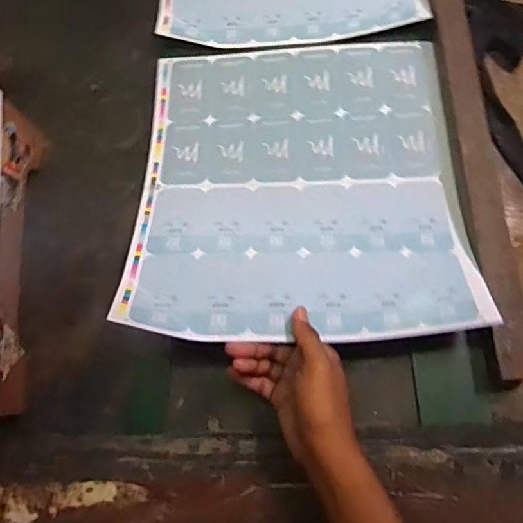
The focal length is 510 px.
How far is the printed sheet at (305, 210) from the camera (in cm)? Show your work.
Edges: (108, 309), (499, 311)
Actual span: about 44.3 cm
Span in pixels = sqrt((499 - 108)^2 + (311 - 309)^2) = 391 px
Depth = focal length * actual span / span in pixels = 510 * 44.3 / 391 = 57.8 cm
